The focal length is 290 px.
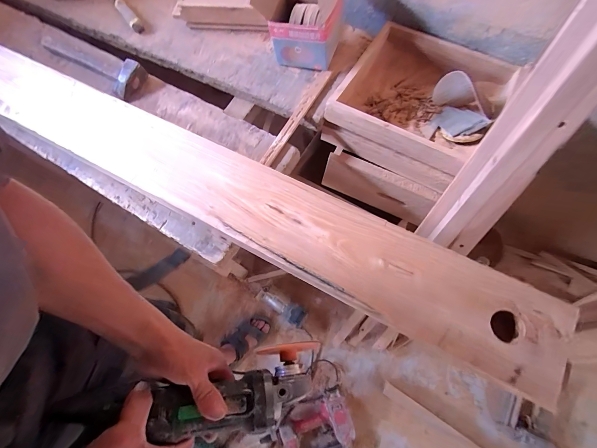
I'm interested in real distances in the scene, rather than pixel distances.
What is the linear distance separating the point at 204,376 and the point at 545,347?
45.3 centimetres

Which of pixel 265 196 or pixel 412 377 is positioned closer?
pixel 265 196

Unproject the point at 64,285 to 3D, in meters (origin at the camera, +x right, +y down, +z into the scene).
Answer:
(-0.244, 0.064, 0.303)

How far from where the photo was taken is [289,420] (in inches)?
39.59

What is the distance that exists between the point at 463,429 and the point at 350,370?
0.42 meters

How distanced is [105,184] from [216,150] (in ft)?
0.95

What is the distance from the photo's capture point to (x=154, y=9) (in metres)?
0.91

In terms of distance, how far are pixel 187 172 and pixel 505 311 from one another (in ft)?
1.82

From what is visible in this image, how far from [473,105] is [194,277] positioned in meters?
1.16

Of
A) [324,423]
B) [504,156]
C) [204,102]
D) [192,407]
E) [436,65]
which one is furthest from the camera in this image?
[324,423]

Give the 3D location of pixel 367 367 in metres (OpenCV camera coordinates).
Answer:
(0.255, 0.529, 1.072)

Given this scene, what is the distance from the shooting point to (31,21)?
86.6 centimetres

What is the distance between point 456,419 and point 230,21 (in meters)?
1.43

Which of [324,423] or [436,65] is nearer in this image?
[436,65]

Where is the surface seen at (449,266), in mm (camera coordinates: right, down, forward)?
(226, 64, 435)

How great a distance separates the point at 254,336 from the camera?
1110mm

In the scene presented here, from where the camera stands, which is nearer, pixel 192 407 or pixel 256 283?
pixel 192 407

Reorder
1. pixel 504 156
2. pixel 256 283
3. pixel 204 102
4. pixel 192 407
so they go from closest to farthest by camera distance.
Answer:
pixel 192 407
pixel 504 156
pixel 204 102
pixel 256 283

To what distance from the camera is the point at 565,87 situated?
0.34 metres

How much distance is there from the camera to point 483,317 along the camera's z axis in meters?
0.41

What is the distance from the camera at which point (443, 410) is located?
101.8 cm

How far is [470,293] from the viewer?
0.42m

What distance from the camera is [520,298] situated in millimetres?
413
